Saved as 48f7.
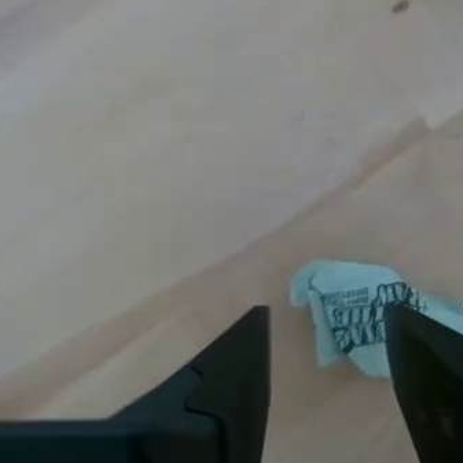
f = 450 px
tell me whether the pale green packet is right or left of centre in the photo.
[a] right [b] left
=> [a]
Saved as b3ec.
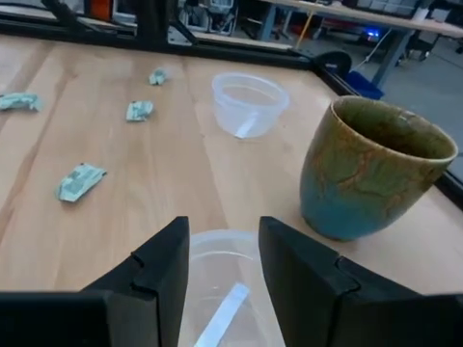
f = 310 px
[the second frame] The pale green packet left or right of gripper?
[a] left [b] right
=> [a]
